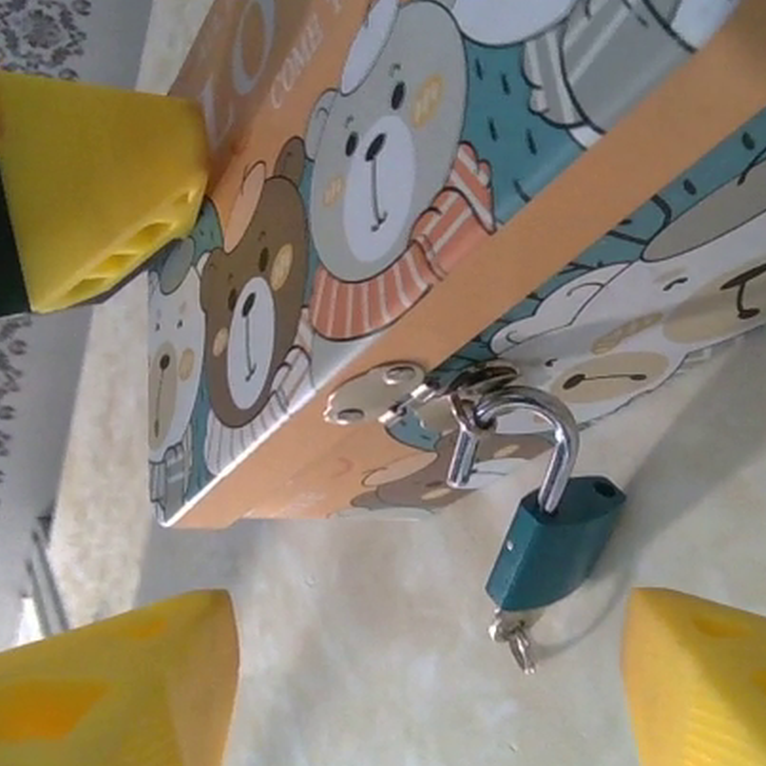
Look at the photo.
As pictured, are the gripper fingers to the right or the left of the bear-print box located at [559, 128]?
left

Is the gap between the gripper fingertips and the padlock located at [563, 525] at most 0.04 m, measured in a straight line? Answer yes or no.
no

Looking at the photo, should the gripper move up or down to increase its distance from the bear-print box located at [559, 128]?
down

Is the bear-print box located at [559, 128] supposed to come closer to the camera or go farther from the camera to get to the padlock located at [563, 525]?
farther

